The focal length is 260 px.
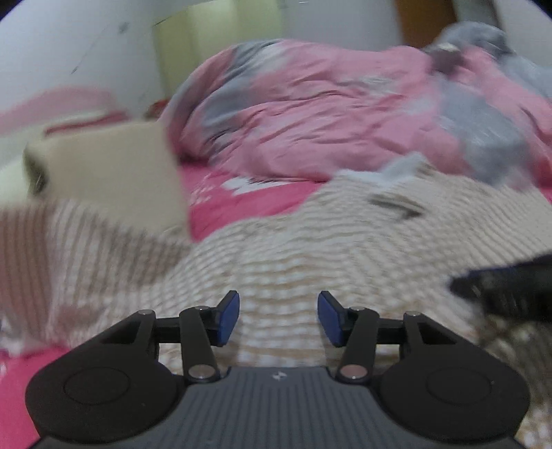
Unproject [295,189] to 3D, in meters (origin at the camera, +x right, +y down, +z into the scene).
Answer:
(0.030, -0.080, 0.427)

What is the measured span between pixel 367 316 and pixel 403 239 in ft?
0.538

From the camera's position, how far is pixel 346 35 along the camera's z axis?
1.658 meters

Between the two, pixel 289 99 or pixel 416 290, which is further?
pixel 289 99

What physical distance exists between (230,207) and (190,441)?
1.316ft

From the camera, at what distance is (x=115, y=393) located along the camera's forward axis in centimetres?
4.5

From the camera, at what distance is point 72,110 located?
2.779ft

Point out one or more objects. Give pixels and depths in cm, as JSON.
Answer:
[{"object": "tan-and-white checked knit sweater", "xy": [311, 249], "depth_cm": 24.6}, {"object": "cream pillow", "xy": [104, 166], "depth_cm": 25.3}]

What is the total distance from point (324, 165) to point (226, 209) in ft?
0.612

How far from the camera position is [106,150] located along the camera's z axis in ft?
0.869

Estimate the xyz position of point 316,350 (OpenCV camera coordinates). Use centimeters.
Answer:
(2.3, 6.8, 14.5)

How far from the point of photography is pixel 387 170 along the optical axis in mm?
370

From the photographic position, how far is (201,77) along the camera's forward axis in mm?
678

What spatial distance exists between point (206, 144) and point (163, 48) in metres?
1.729

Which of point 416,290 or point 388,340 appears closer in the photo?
point 388,340

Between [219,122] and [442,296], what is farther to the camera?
[219,122]

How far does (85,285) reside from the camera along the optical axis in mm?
181

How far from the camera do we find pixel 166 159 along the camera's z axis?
357 millimetres
